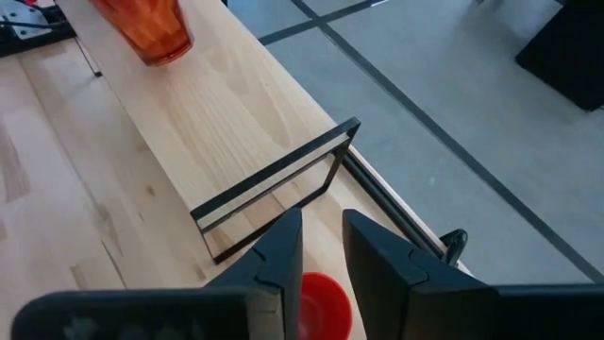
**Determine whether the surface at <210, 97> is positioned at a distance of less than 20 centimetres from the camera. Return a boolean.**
False

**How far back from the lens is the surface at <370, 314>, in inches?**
3.2 inches.

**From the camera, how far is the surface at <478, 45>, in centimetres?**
220.3 centimetres.

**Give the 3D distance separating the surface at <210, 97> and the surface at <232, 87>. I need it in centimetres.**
3.1 centimetres.

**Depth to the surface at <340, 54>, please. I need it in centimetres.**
193.0 centimetres.

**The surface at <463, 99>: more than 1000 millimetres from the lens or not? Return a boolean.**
True

